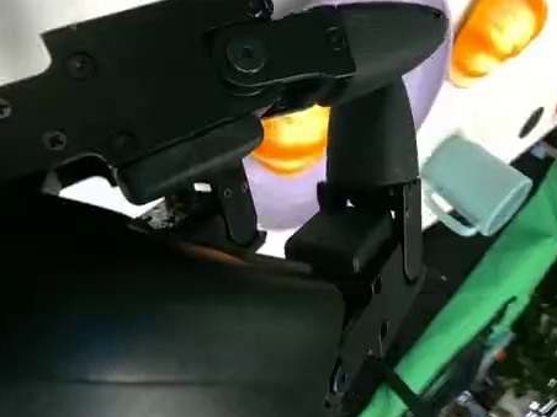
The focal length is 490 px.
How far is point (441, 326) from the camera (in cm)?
90.4
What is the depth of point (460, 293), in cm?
95.3
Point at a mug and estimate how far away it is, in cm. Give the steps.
Location: (479, 185)
Endpoints: (426, 161), (510, 217)
Size in the image = sqrt((510 - 426)^2 + (217 - 161)^2) = 101 px
True size: about 11.4 cm
Distance = focal length * true size / size in the image = 490 * 11.4 / 101 = 55.3 cm
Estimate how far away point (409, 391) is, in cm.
81.0
